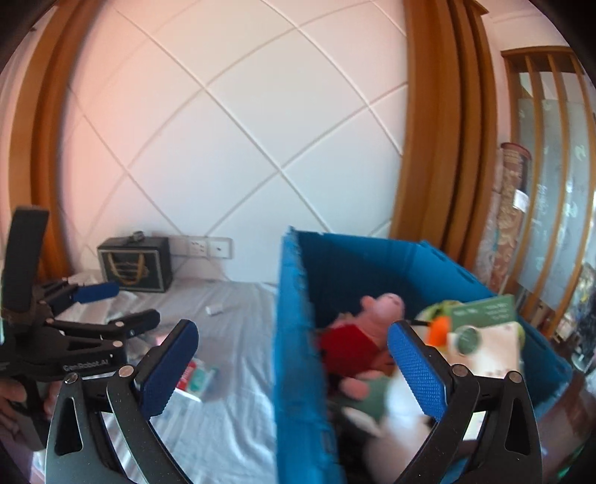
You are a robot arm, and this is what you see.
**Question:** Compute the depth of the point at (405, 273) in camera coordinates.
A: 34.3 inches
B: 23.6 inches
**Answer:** B: 23.6 inches

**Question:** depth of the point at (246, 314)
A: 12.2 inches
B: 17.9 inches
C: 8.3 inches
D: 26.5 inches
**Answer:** D: 26.5 inches

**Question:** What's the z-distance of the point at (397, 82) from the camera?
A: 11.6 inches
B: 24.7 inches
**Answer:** B: 24.7 inches

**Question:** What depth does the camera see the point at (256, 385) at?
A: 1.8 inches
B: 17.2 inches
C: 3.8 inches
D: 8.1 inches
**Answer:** B: 17.2 inches

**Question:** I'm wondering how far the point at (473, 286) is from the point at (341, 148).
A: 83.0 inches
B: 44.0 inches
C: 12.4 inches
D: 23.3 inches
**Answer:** D: 23.3 inches

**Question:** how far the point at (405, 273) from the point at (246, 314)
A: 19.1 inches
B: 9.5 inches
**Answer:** A: 19.1 inches

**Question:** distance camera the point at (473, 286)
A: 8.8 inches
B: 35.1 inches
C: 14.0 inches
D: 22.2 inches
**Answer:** C: 14.0 inches

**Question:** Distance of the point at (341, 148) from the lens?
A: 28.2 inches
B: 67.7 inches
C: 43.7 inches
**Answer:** A: 28.2 inches

